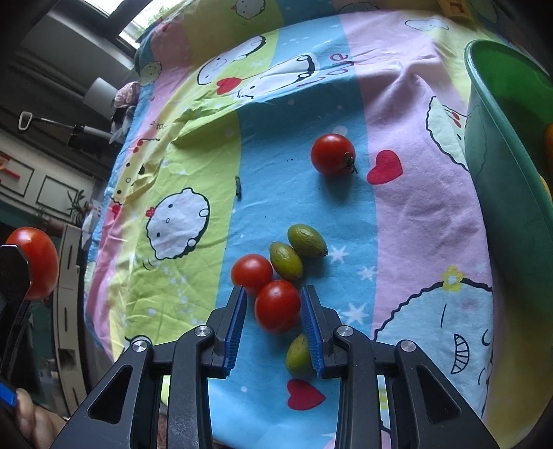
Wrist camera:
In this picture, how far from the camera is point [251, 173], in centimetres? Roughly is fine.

19 cm

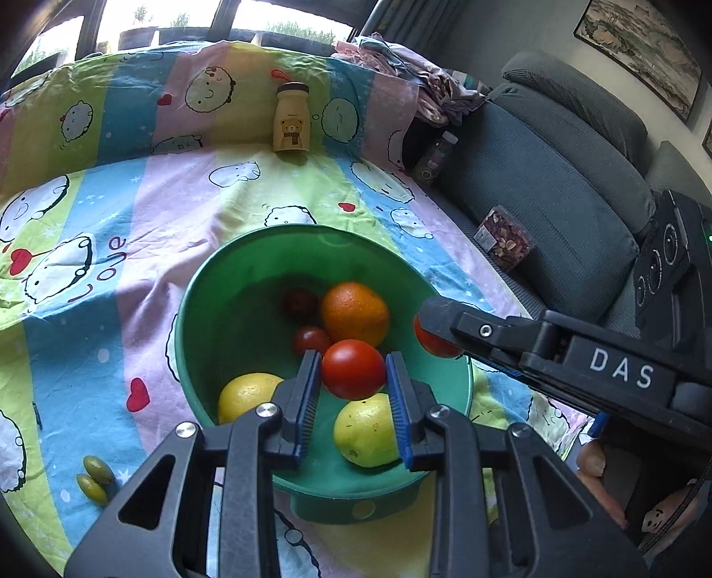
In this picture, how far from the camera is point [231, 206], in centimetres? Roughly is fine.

29 cm

